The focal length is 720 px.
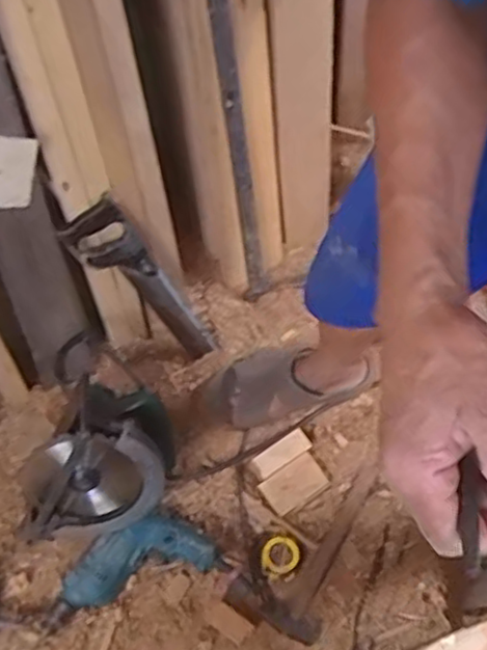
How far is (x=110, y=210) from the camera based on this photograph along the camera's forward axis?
1.020 m

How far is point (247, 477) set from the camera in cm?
110.0

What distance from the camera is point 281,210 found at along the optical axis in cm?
122.4

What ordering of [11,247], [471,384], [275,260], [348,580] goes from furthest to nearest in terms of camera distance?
1. [275,260]
2. [348,580]
3. [11,247]
4. [471,384]

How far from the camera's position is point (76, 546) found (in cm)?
104.3

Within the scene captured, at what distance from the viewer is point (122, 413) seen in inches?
38.82

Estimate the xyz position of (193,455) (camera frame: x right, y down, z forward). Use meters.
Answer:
(-0.079, 0.208, 1.124)

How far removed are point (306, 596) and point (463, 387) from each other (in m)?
0.789

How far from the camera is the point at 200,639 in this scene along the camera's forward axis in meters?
0.998

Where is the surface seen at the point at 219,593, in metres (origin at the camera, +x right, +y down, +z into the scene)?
(-0.035, 0.398, 1.031)

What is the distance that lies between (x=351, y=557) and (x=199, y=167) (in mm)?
637

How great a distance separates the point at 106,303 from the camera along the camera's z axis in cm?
110.8

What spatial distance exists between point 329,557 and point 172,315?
0.446 meters

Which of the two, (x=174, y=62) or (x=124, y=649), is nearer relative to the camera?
(x=124, y=649)

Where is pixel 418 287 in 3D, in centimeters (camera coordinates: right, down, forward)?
(8.9, -1.9, 36.5)

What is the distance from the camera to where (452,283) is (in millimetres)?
367

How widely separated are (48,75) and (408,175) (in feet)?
2.118

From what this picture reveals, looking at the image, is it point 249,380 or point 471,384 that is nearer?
point 471,384

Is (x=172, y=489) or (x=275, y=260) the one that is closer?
(x=172, y=489)

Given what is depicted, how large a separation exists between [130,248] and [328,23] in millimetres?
448

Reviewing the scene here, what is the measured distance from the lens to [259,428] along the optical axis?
115.0 cm

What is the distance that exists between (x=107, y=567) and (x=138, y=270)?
0.430 metres

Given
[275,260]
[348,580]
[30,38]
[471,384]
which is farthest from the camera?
[275,260]
